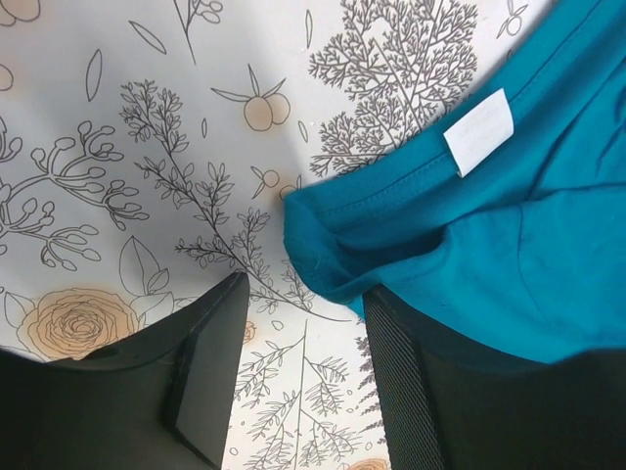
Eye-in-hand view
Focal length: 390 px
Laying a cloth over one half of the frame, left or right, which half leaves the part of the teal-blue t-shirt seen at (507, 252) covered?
right

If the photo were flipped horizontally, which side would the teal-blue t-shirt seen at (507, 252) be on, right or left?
left

